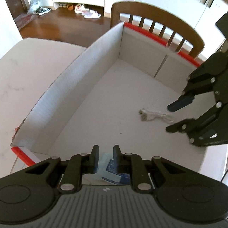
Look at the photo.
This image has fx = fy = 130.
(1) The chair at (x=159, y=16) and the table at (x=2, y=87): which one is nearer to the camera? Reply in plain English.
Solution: Looking at the chair at (x=159, y=16) and the table at (x=2, y=87), the camera sits closer to the table.
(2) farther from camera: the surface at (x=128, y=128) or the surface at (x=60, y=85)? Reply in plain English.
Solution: Between the surface at (x=128, y=128) and the surface at (x=60, y=85), the more distant from the lens is the surface at (x=128, y=128).
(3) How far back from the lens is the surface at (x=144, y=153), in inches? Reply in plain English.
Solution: Looking through the camera, the surface at (x=144, y=153) is about 9.3 inches away.
